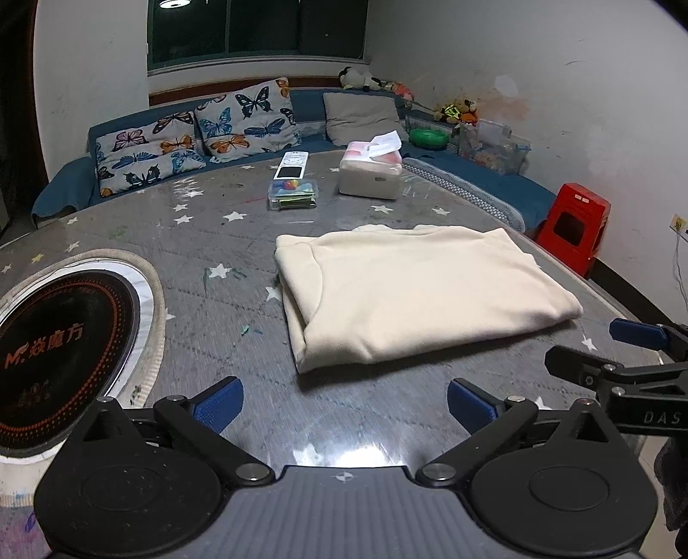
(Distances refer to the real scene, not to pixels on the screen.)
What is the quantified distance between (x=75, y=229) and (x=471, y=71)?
2.474 meters

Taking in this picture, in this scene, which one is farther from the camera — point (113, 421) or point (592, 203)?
point (592, 203)

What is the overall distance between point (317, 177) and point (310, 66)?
2.457 m

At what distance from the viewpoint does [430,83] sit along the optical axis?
81.59 inches

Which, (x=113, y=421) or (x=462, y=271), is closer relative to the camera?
(x=113, y=421)

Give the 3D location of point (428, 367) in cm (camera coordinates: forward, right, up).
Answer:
(22.4, 6.0, -4.7)

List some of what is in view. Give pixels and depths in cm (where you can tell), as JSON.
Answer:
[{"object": "remote", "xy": [292, 165], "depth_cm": 50.1}, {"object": "round induction hob", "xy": [56, 343]}, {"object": "grey star-patterned table", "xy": [206, 240], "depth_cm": 33.4}, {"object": "cream garment", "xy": [413, 292], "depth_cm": 24.1}, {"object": "tissue box", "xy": [372, 172], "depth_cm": 41.7}, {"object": "small clear box", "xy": [293, 193]}]

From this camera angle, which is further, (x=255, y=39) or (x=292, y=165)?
(x=255, y=39)

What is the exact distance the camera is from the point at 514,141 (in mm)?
1623

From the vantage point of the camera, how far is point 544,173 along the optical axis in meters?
1.639

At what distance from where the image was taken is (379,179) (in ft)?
1.389

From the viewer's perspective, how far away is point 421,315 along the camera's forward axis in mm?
224

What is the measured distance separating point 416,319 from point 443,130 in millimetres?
2198

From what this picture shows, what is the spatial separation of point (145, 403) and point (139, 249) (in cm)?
21.9

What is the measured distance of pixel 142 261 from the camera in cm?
29.9

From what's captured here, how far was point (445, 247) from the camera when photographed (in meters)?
0.315

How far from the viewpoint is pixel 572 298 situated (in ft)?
0.835

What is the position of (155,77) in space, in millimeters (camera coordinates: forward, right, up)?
(1549, -1366, 1607)
